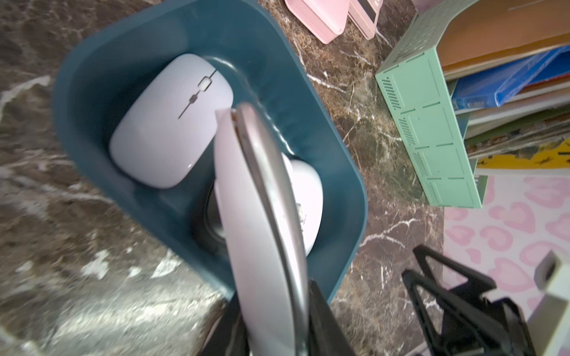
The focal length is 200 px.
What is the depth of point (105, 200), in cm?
15.1
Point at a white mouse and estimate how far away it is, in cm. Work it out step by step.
Position in the image: (163, 135)
Edges: (132, 177), (213, 66)
Apparent size = sqrt((213 - 132)^2 + (177 - 66)^2) = 137 px
Actual size ≈ 11.0 cm
Distance from the camera = focal length * actual size / apparent size = 200 * 11.0 / 137 = 16.1 cm
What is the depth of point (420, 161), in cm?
39.9
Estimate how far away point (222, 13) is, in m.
0.151
